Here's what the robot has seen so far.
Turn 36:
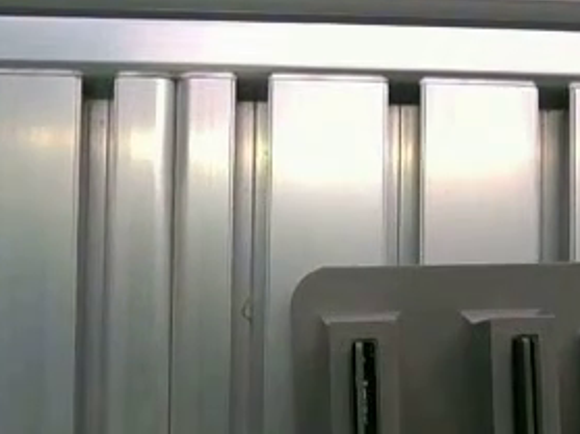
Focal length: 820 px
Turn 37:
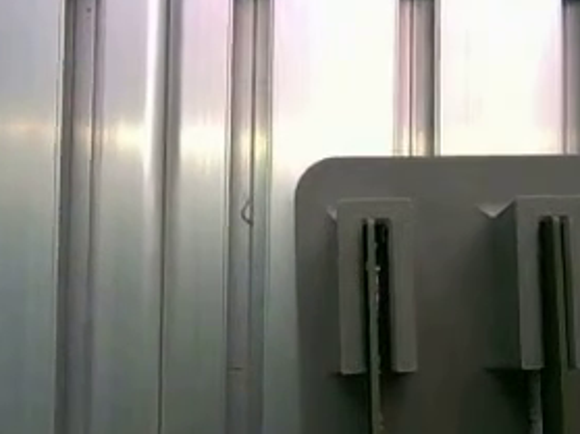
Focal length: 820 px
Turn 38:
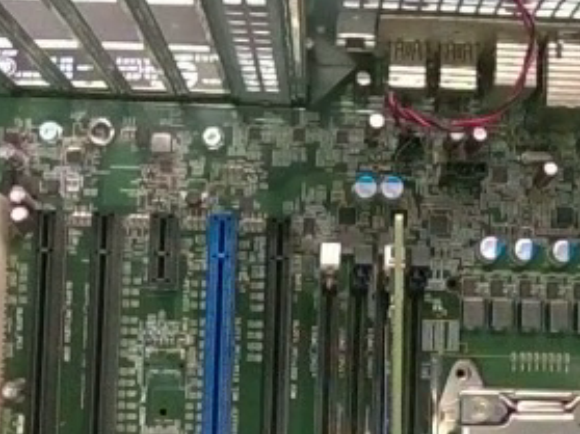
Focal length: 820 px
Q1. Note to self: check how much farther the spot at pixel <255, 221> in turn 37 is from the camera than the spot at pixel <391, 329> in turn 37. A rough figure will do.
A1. 4 cm.

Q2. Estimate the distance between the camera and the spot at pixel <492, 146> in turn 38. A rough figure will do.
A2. 30 cm.

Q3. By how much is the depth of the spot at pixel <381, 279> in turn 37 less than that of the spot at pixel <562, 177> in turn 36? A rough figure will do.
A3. 5 cm.

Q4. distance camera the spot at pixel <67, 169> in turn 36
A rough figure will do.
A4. 22 cm.

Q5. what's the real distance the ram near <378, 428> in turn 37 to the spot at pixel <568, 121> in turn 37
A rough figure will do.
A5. 9 cm.

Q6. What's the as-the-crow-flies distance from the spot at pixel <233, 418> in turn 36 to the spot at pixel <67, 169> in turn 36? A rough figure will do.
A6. 8 cm.

